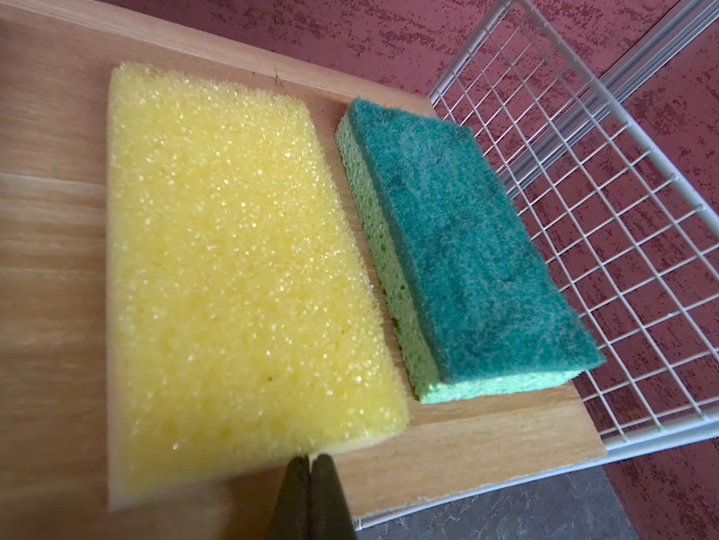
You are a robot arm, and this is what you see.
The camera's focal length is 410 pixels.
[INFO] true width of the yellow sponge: 0.08m
